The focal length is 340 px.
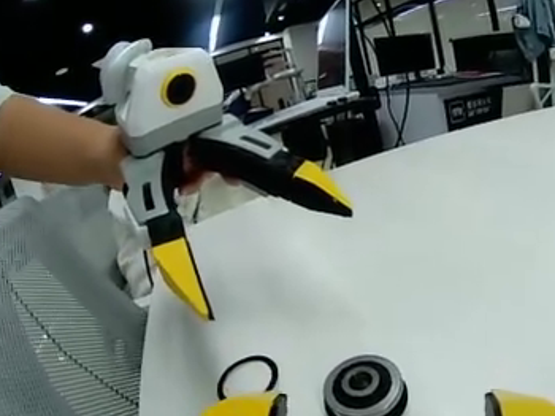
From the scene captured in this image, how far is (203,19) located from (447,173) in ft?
15.657

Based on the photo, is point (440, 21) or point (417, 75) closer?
point (417, 75)

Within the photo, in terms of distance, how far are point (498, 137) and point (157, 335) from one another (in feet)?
2.079

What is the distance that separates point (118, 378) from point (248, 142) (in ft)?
0.936

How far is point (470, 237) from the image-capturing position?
266 mm

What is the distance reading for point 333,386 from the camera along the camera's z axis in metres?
0.157

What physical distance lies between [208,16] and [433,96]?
142.95 inches

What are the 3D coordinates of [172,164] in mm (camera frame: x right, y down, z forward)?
(-84, -34, 254)

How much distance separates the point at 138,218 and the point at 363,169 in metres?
0.429

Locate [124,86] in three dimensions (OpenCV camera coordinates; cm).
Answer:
(-11.4, -8.5, 21.2)

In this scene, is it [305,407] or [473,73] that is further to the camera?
[473,73]

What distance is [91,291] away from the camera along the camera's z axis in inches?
12.40

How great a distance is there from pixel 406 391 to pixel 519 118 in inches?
30.00

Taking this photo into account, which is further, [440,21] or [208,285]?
[440,21]

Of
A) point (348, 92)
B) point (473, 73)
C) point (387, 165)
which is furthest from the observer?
point (473, 73)

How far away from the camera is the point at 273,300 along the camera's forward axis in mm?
284

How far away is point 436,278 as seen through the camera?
23.3 centimetres

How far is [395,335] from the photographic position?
19.6cm

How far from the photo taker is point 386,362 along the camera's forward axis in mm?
157

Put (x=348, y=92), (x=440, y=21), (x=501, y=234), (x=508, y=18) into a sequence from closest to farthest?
1. (x=501, y=234)
2. (x=348, y=92)
3. (x=508, y=18)
4. (x=440, y=21)

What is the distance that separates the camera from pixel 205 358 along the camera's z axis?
242 millimetres

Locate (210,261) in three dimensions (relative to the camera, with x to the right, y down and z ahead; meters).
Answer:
(-0.085, 0.063, 0.407)

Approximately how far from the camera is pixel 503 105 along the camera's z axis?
1.823 meters
